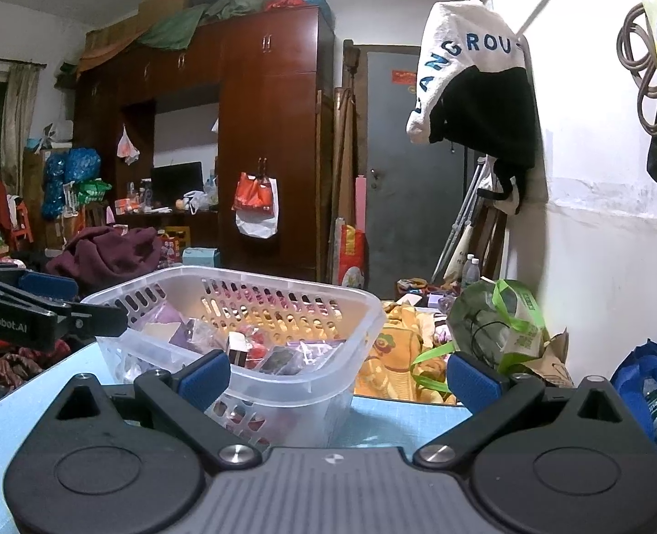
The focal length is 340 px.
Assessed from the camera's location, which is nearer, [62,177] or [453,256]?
[453,256]

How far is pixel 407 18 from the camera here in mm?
2284

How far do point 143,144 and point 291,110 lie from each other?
1672 mm

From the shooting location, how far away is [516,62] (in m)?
0.966

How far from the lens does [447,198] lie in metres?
2.447

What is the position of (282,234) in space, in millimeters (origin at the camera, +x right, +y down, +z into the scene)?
(-327, -230, 2419)

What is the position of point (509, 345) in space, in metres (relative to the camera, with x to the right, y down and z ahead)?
(0.419, 0.180, 0.699)

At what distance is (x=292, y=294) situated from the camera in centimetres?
38.0

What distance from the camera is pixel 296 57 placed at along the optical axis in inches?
82.49

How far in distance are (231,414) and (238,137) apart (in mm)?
2412

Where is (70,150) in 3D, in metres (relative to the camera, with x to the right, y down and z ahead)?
(-2.400, -1.084, 2.364)

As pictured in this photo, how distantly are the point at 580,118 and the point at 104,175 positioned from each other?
3.434 meters

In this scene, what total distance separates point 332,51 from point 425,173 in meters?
1.272

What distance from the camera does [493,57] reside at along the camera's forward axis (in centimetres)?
97.8

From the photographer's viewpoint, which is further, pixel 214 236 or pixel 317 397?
pixel 214 236

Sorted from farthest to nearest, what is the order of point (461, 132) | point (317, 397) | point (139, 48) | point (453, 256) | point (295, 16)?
point (139, 48) > point (295, 16) > point (453, 256) > point (461, 132) > point (317, 397)

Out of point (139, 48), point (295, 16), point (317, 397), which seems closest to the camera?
point (317, 397)

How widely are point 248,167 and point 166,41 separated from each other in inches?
57.28

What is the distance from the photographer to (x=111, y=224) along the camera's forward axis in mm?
2624

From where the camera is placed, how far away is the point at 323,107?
224.6 cm

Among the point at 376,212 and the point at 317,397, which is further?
the point at 376,212

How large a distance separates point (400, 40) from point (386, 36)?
0.129 metres

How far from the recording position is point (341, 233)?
251.5 centimetres
